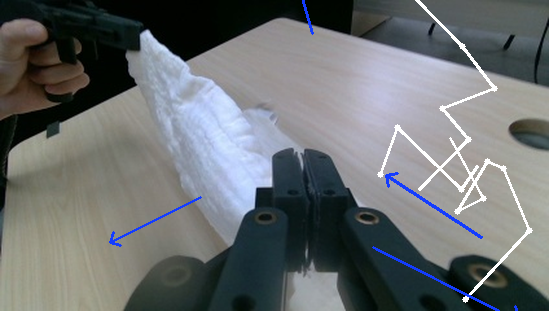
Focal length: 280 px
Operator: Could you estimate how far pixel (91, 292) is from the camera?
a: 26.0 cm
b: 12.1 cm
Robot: a
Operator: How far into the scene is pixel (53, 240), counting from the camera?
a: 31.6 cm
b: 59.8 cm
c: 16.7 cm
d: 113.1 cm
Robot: a
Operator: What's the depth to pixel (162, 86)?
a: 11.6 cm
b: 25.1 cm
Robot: b
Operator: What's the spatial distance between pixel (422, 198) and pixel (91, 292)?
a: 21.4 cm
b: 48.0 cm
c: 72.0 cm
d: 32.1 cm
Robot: d
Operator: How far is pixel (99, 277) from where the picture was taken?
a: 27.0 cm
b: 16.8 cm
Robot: a
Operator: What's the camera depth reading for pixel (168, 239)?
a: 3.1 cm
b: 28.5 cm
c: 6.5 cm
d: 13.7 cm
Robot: b
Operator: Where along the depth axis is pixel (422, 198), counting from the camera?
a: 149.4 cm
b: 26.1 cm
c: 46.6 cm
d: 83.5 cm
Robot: b
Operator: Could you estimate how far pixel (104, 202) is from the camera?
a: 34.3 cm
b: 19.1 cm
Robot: a
